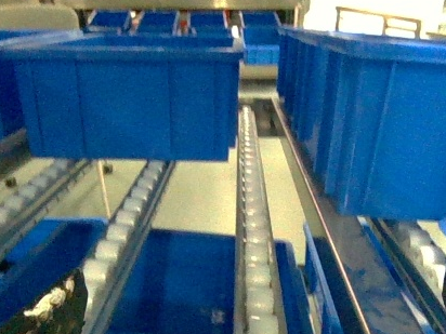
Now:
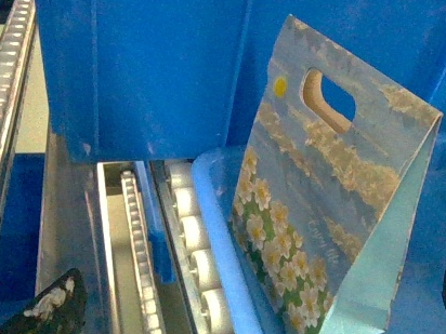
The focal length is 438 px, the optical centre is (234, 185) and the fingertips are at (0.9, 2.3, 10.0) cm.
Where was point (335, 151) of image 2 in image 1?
out of view
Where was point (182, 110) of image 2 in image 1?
[430, 181]
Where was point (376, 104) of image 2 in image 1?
out of view
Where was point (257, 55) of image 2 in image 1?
out of view
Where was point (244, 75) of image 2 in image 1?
out of view
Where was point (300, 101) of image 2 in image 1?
out of view
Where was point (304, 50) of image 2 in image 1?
out of view
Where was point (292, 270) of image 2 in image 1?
out of view
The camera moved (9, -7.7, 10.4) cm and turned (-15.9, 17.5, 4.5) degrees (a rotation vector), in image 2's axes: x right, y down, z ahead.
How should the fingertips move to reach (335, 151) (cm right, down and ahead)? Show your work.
Match in image 1: out of view, so can't triangulate
Estimated depth: about 20.8 cm
Right of the camera = (x - centre x) * depth / focal length = (335 - 234) * 20.8 / 438 = 4.8 cm
Down from the camera = (y - centre y) * depth / focal length = (151 - 185) * 20.8 / 438 = -1.6 cm
Offset = (right, down, depth) - fingertips = (4.8, -1.6, 20.8) - (0.9, 2.3, 10.0) = (3.9, -3.9, 10.8) cm
If I closed now, would that point be between the fingertips? no
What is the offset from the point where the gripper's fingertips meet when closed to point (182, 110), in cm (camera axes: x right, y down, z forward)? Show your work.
Match in image 1: (430, 181)
Lens distortion: small
Without the rotation = (430, 181) rotated by (15.9, -17.5, -4.5) degrees = (284, 51)
Shift in x = 284 - 182 = 102 px
Pixels from centre = 284 - 234 = 50 px
Depth = (focal length * move right - pixels from centre * move ahead) / shift = (438 * 9 - 50 * 10.4) / 102 = (3942 - 520) / 102 = 3422 / 102 = 33.5 cm
Right of the camera = (x - centre x) * depth / focal length = (182 - 234) * 33.5 / 438 = -4.0 cm
Down from the camera = (y - centre y) * depth / focal length = (110 - 185) * 33.5 / 438 = -5.7 cm
Offset = (right, down, depth) - fingertips = (-4.0, -5.7, 33.5) - (0.9, 2.3, 10.0) = (-4.9, -8.0, 23.5) cm
If I closed now, would that point be between the fingertips? no
